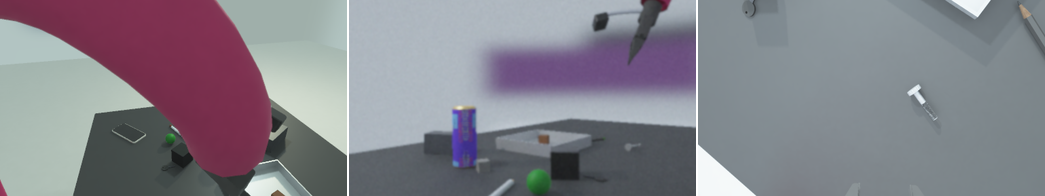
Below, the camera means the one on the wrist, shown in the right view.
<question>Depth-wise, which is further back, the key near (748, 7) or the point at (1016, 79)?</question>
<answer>key near (748, 7)</answer>
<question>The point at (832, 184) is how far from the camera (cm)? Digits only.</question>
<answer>41.5</answer>
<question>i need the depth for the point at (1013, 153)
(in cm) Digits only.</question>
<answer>32.6</answer>
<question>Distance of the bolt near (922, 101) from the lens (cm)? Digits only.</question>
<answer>33.1</answer>
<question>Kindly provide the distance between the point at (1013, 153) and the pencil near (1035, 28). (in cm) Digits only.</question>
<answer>15.6</answer>
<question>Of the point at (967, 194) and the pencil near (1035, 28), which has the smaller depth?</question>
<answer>pencil near (1035, 28)</answer>
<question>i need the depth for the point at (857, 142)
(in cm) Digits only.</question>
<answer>38.6</answer>
